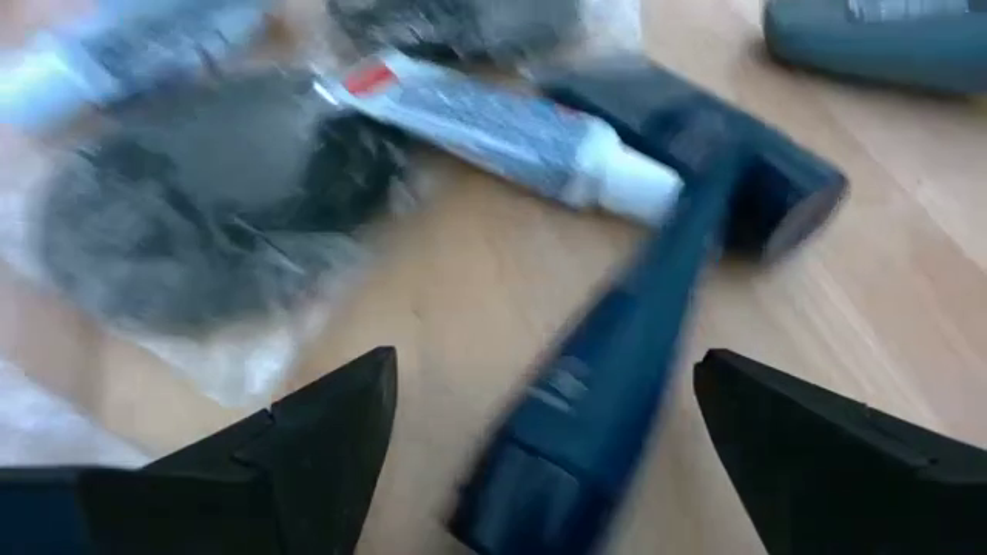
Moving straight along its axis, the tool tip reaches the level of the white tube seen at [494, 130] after 47 millimeters.
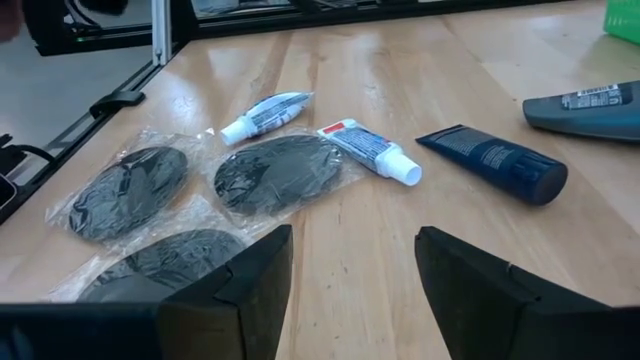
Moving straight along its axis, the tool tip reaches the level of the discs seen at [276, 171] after 136 millimeters.
